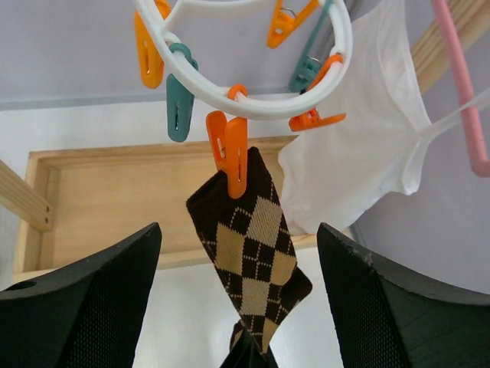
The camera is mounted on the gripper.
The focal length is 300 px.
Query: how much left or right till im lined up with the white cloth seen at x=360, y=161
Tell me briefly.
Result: Just about 5.9 in right.
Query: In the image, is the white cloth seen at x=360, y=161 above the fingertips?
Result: Yes.
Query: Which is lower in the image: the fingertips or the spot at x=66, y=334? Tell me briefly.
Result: In the image, the spot at x=66, y=334 appears lower than the fingertips.
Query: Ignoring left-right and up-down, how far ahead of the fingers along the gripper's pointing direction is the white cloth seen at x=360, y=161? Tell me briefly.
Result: 7.3 in more.
